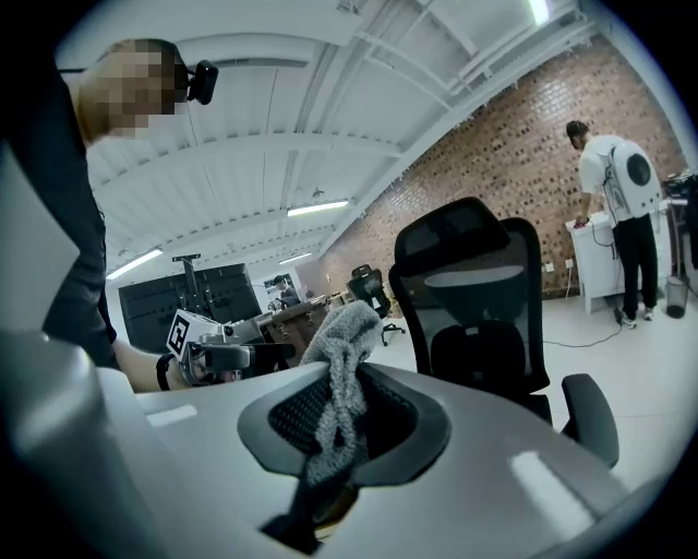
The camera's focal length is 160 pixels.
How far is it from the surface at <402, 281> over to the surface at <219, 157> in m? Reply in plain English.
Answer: Straight-line distance, the surface at <402, 281> to the surface at <219, 157>: 2.30 metres.
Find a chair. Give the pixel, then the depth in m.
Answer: <480, 318>, 0.44 metres
